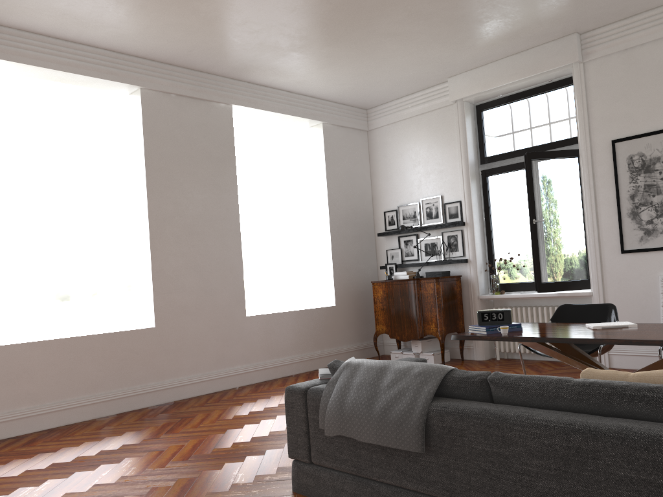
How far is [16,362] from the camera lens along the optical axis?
18.2 feet

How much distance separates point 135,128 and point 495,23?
14.1 ft

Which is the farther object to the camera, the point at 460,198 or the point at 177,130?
the point at 460,198

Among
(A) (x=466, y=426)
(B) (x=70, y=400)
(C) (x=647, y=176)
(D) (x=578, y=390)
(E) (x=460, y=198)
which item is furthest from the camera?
(E) (x=460, y=198)

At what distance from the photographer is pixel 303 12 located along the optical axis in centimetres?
581

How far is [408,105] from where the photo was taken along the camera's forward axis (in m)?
8.73

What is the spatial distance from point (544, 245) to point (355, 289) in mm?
2974

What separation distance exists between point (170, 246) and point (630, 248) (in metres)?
5.32

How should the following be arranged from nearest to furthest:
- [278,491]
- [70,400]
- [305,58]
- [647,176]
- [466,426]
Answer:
[466,426] < [278,491] < [70,400] < [647,176] < [305,58]

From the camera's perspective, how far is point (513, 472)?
2.47 metres

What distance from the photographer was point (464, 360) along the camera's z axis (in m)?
8.14

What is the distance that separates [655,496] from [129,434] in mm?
4430

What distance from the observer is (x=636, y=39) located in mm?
6438

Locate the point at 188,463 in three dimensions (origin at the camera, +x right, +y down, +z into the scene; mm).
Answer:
(-1059, 1497, 4237)

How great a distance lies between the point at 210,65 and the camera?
701 centimetres

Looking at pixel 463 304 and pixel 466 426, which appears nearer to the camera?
pixel 466 426

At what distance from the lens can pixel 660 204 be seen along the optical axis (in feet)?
20.8

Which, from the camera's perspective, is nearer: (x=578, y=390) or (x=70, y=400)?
(x=578, y=390)

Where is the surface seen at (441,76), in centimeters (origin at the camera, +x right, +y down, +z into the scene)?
(154, -258, 803)

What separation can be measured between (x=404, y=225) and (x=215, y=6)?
13.5 ft

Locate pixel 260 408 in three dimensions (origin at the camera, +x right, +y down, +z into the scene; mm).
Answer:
(-733, 1526, 5931)

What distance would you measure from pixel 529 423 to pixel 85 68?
582cm

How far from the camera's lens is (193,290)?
6.95m
